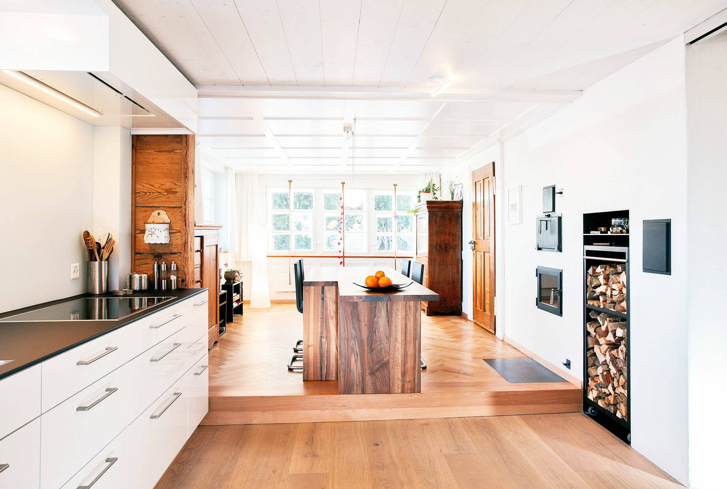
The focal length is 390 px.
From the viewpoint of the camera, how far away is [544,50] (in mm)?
2389

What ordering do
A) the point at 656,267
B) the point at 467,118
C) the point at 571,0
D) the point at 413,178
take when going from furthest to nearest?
the point at 413,178 → the point at 467,118 → the point at 656,267 → the point at 571,0

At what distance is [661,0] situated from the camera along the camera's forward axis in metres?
1.86

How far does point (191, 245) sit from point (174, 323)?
89 cm

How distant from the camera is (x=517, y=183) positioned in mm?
4152

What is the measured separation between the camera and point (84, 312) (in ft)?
6.33

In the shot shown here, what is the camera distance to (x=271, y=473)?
7.24 feet

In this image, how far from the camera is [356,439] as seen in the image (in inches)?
102

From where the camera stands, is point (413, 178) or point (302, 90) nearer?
point (302, 90)

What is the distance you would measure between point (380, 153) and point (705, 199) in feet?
12.2

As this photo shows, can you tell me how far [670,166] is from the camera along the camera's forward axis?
7.27ft

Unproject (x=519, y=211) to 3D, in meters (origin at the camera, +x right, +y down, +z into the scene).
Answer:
(1.60, -0.34, 4.05)

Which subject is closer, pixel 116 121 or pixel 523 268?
pixel 116 121

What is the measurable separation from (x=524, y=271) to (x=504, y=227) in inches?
26.9

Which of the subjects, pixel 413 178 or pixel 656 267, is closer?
pixel 656 267

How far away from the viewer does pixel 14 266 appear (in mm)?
2008

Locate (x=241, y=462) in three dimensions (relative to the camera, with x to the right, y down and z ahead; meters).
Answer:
(-0.72, 1.28, 2.31)

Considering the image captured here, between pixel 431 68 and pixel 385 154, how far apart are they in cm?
273

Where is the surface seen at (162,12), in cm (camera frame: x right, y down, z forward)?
(-102, -118, 200)

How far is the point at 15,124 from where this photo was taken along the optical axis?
199 cm

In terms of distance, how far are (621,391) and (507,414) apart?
0.79m

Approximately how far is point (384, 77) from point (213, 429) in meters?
2.75

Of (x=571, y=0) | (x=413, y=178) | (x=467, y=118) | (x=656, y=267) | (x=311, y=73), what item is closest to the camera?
(x=571, y=0)
